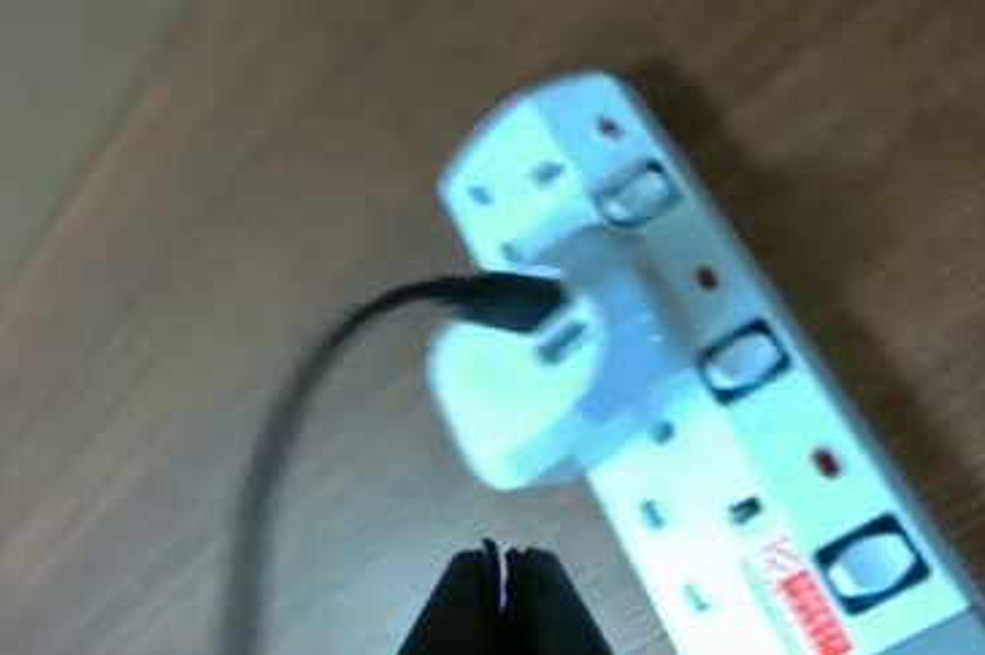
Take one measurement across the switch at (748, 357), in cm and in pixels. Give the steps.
True size: about 2.0 cm
Endpoints: (708, 381), (778, 340)
Size in the image = sqrt((778 - 708)^2 + (381 - 340)^2) = 81 px
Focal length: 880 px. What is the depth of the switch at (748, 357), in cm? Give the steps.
Depth = focal length * true size / size in the image = 880 * 2.0 / 81 = 21.7 cm
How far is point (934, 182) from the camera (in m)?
0.21
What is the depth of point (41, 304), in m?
0.51
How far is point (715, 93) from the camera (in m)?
0.25
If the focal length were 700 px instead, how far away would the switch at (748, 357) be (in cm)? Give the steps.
Depth = focal length * true size / size in the image = 700 * 2.0 / 81 = 17.3 cm
